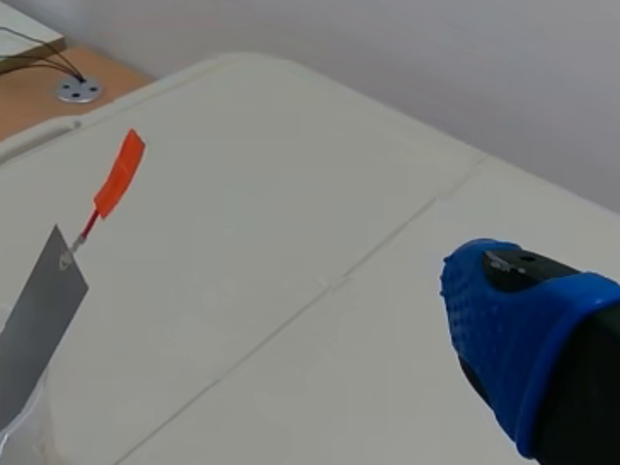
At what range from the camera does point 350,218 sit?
0.502 metres

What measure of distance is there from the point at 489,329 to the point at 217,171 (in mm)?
436

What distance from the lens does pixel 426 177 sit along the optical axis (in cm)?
55.1

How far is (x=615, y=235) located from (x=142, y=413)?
1.238 ft

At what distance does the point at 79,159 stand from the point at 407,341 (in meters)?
0.287

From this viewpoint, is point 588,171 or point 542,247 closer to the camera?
point 542,247

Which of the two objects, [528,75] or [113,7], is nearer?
[528,75]

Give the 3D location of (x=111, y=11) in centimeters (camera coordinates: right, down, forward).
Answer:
(-30.5, -34.1, 100.2)

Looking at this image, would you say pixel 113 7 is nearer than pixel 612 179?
No

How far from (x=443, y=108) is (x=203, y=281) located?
0.411m

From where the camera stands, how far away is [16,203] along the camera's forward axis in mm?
464

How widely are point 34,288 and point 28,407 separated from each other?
49mm

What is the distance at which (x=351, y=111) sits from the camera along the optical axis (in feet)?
2.005

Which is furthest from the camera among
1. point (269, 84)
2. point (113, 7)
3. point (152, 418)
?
point (113, 7)

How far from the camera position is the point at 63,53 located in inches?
41.76

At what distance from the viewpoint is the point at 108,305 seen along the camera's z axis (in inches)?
16.10

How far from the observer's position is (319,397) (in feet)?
1.253

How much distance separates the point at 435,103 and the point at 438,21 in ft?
0.291

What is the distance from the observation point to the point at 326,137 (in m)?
0.579

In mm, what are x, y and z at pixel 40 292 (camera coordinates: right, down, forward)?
(-111, 24, 263)

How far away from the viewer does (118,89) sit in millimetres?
1001

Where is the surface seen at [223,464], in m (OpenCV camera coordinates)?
(-0.045, 0.121, 0.341)

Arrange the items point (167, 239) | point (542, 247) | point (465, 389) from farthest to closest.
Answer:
1. point (542, 247)
2. point (167, 239)
3. point (465, 389)
